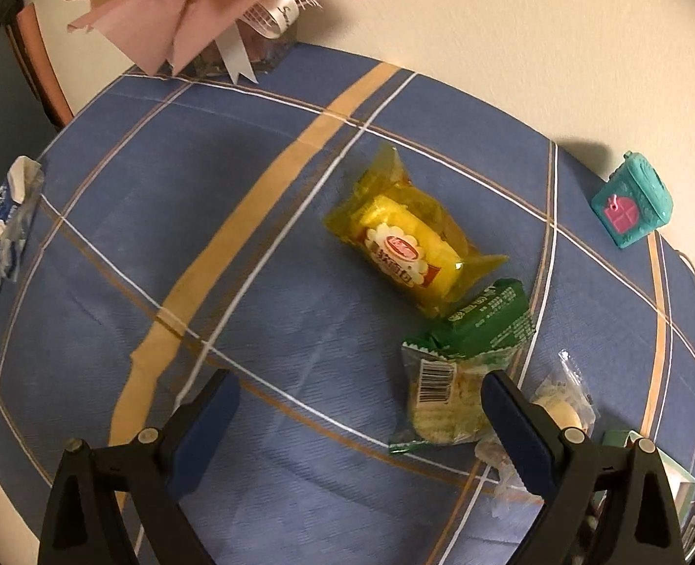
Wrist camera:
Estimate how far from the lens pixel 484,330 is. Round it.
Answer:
I'd say 6 in.
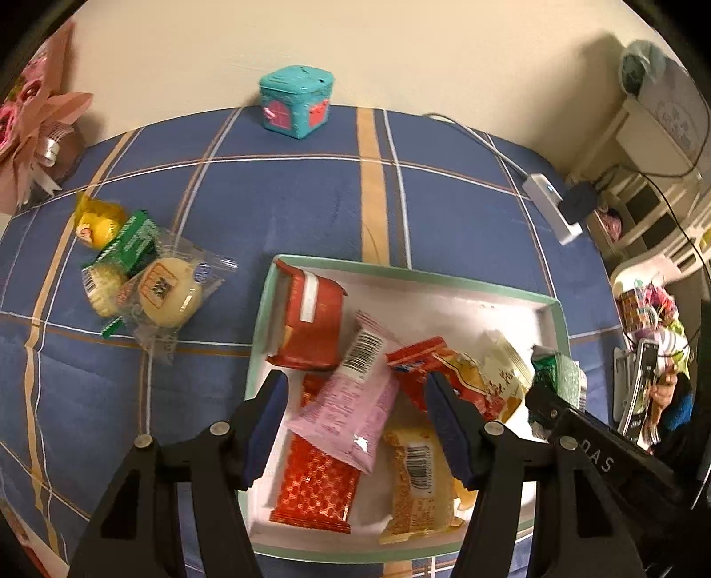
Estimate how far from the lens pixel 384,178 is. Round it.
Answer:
I'd say 12 in.
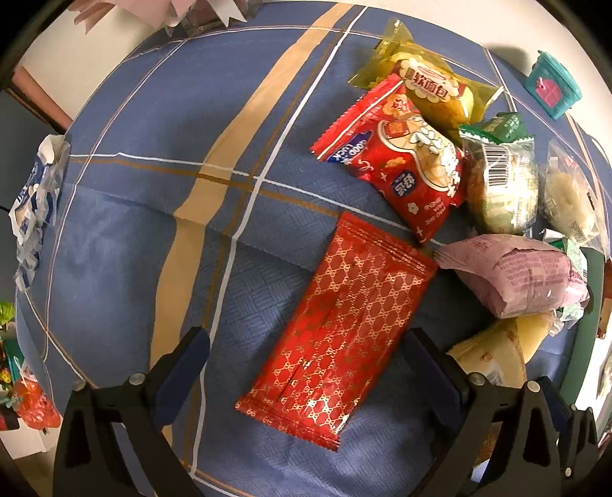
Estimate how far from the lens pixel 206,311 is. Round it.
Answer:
I'd say 5 in.
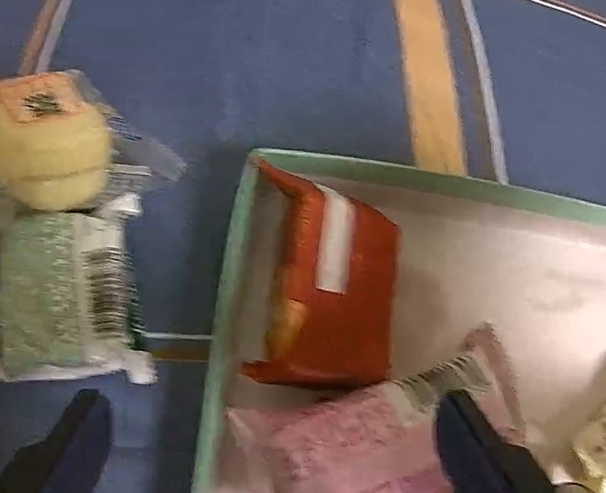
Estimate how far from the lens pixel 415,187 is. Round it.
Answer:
I'd say 8 in.
